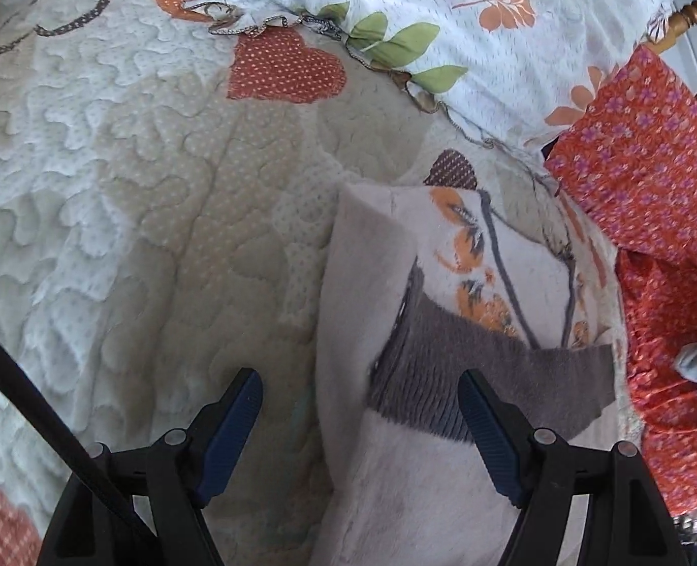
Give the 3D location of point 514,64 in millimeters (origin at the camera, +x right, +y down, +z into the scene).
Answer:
(148, -200, 203)

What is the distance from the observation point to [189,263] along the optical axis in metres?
0.113

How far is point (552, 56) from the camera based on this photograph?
0.191 metres

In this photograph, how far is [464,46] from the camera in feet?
0.640

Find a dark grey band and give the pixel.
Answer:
[494,380]

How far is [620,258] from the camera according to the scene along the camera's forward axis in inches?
22.23

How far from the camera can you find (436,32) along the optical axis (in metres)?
0.187

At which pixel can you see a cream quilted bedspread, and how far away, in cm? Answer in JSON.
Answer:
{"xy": [126, 212], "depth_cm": 9.6}

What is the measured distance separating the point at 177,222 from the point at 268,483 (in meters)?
0.112

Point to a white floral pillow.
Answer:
[466, 14]

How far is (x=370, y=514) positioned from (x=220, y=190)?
0.146 metres

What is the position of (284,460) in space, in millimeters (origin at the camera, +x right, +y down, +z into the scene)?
(-27, 72, 111)

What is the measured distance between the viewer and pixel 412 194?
7.45 inches

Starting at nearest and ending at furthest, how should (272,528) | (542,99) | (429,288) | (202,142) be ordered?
(272,528), (202,142), (429,288), (542,99)

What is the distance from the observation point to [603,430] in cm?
24.7

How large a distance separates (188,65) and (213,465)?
0.188 meters

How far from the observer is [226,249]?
124 millimetres

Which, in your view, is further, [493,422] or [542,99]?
[542,99]

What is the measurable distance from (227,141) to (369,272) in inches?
3.74

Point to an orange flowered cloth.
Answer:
[644,165]

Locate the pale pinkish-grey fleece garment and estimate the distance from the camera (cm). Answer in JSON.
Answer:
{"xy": [416, 481], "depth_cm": 10.4}

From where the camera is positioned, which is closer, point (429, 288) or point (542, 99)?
point (429, 288)
